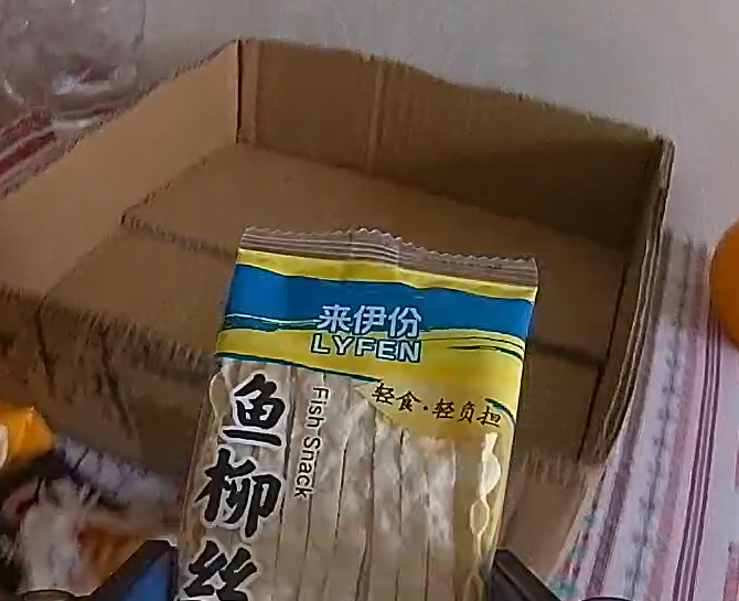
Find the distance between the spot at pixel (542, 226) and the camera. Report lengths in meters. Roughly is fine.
Approx. 0.45 m
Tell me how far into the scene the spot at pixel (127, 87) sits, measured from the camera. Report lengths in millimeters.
Approx. 509 mm
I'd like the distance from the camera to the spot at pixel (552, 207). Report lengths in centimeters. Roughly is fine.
Approx. 44 cm
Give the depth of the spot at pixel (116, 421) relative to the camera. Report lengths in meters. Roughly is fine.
Approx. 0.28 m
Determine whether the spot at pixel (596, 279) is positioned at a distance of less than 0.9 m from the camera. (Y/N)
Y
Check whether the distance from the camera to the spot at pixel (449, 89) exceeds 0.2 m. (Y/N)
Y
